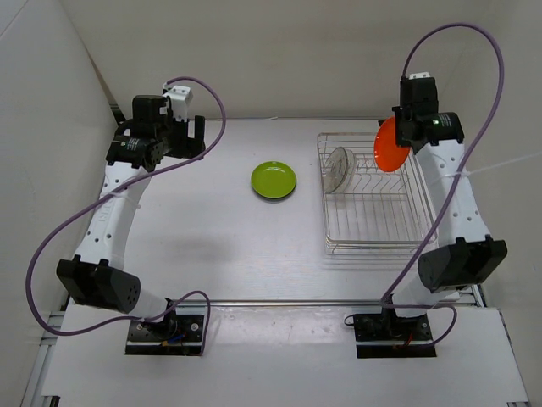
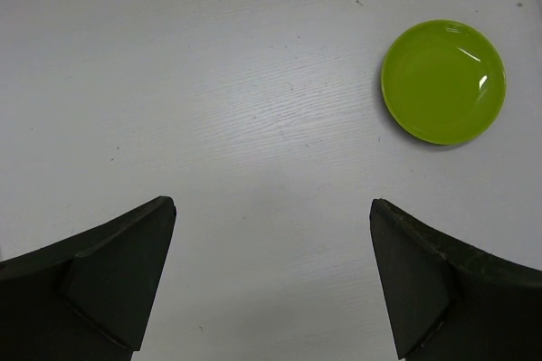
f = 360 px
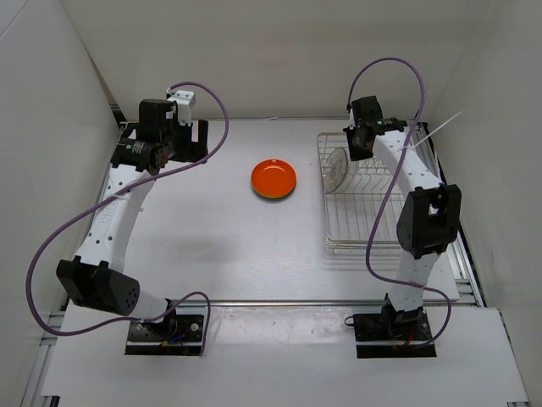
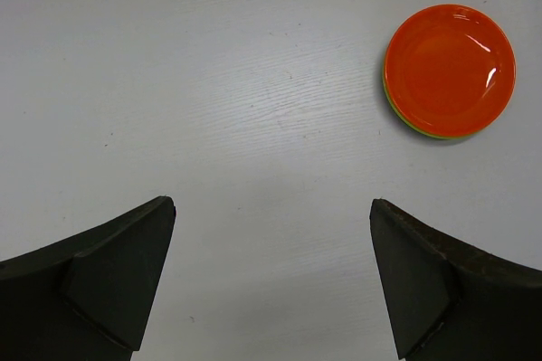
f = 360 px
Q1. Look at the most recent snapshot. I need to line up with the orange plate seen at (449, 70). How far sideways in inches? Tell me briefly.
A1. About 7.9in to the right.

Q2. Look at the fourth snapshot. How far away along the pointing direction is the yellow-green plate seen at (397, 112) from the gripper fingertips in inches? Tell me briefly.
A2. Estimated 8.7in.

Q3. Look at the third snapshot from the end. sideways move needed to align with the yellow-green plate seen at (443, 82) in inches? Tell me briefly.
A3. Maybe 7.9in to the right.

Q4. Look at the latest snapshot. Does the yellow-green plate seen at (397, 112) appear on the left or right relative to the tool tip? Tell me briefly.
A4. right

